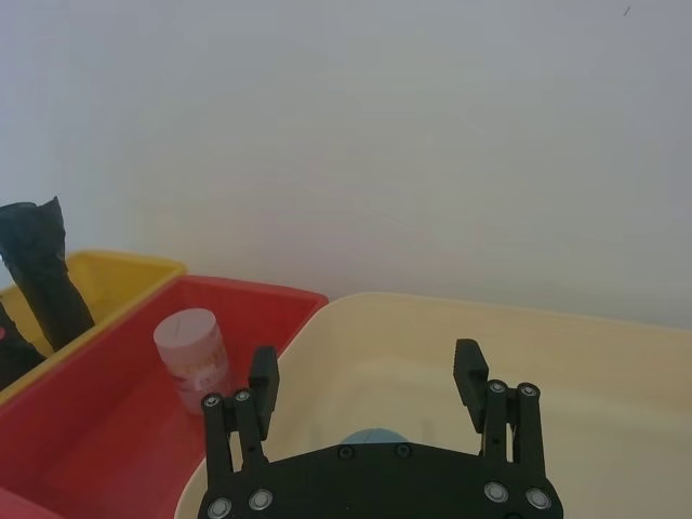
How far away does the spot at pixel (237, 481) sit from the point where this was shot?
10.6 cm
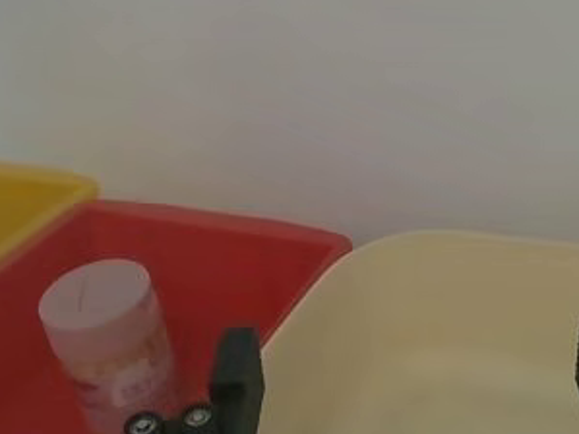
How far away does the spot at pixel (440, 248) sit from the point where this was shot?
32.5 cm
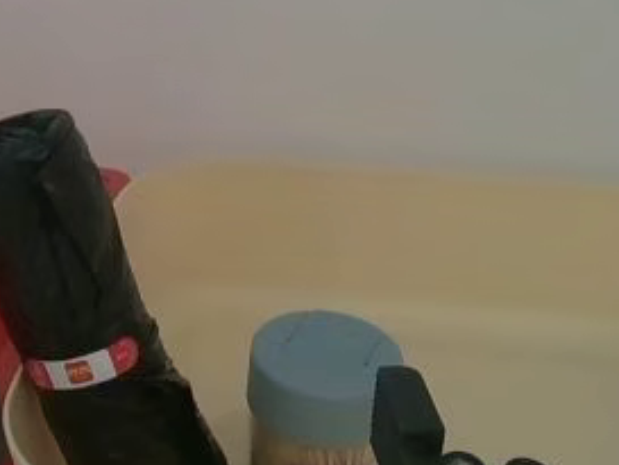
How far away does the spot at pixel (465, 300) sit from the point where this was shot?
42.9 cm
